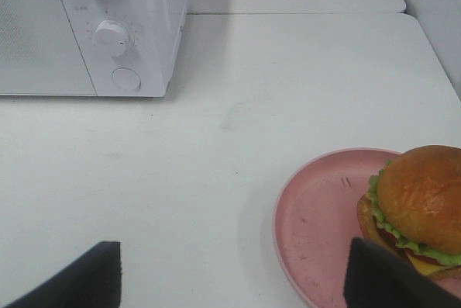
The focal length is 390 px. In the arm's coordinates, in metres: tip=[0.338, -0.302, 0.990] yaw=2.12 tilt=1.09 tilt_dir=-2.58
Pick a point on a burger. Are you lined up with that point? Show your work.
Burger: at (428, 206)
Going straight down, the gripper lands: below the image
Error right in the image: about 0.153 m
Error up in the image: about 0.121 m
Image right, in the arm's axes = (cos(yaw), sin(yaw)) = (cos(2.12), sin(2.12)) = (-0.522, 0.853)
Image up, in the arm's axes = (-sin(yaw), cos(yaw)) = (-0.853, -0.522)
Move = error right * image right + error up * image up = 0.153 * (-0.522, 0.853) + 0.121 * (-0.853, -0.522) = (-0.183, 0.067) m
New position = tip + move = (0.338, -0.302) + (-0.183, 0.067) = (0.155, -0.235) m
Length of the move = sqrt((-0.183)^2 + 0.067^2) = 0.195 m
Lined up (within 0.02 m)? 0.195 >= 0.02, so no
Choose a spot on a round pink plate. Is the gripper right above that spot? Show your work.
Round pink plate: at (319, 221)
Going straight down, the gripper lands: below the image
Error right in the image: about 0.088 m
Error up in the image: about 0.165 m
Image right, in the arm's axes = (cos(yaw), sin(yaw)) = (cos(2.12), sin(2.12)) = (-0.522, 0.853)
Image up, in the arm's axes = (-sin(yaw), cos(yaw)) = (-0.853, -0.522)
Move = error right * image right + error up * image up = 0.088 * (-0.522, 0.853) + 0.165 * (-0.853, -0.522) = (-0.187, -0.011) m
New position = tip + move = (0.338, -0.302) + (-0.187, -0.011) = (0.151, -0.313) m
Length of the move = sqrt((-0.187)^2 + (-0.011)^2) = 0.187 m
Lined up (within 0.02 m)? 0.187 >= 0.02, so no
